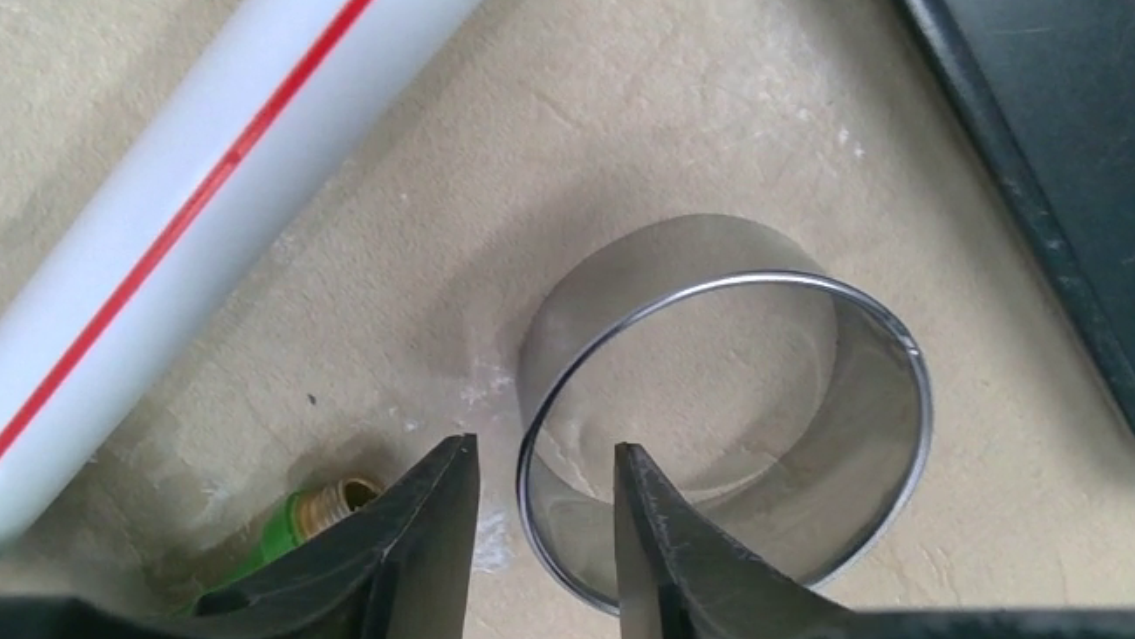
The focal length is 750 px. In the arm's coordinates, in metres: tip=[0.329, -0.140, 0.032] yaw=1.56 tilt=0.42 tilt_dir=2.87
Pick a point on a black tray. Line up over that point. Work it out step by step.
Black tray: pixel (1114, 20)
Where the gripper would land: (544, 456)
Offset right in the picture ~ 0.116 m
Offset up in the picture ~ 0.080 m
Picture right, in the arm's axes = (cos(yaw), sin(yaw)) = (cos(1.56), sin(1.56)) = (0.011, 1.000)
Picture up, in the arm's axes = (-sin(yaw), cos(yaw)) = (-1.000, 0.011)
Move = offset right * picture right + offset up * picture up = 0.116 * (0.011, 1.000) + 0.080 * (-1.000, 0.011) = (-0.079, 0.117) m
Goal = tip + move = (0.329, -0.140) + (-0.079, 0.117) = (0.250, -0.023) m
Length of the move = sqrt((-0.079)**2 + 0.117**2) = 0.141 m
Lined up to begin with (within 0.02 m)? 0.141 >= 0.02, so no
